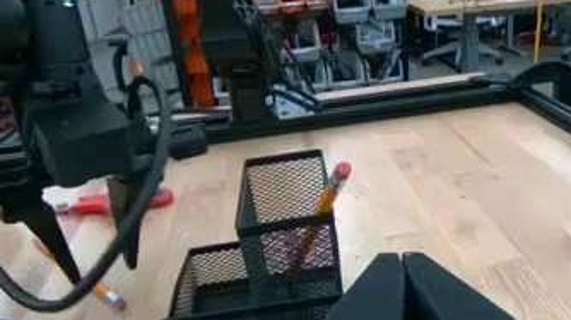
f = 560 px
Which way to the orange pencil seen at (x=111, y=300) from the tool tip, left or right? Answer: Should be left.
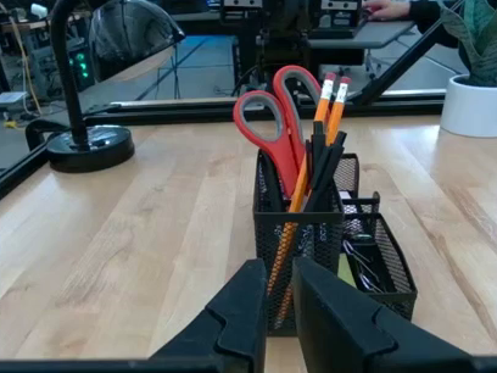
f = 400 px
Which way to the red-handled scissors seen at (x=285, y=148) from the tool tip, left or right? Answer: Should be right.
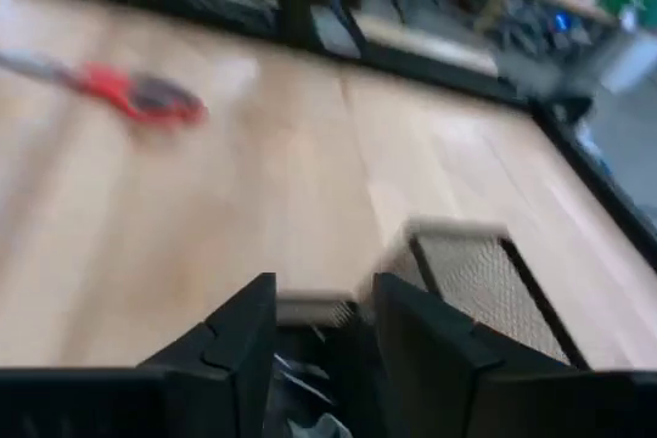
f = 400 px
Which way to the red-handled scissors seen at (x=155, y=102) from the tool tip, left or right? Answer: Should be left.
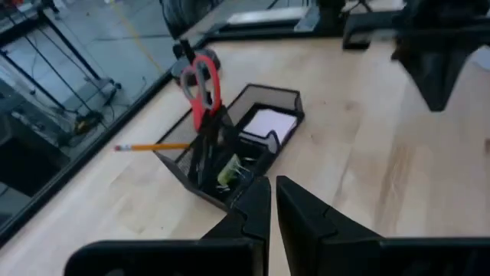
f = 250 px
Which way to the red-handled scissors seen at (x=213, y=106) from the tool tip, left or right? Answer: Should be left.
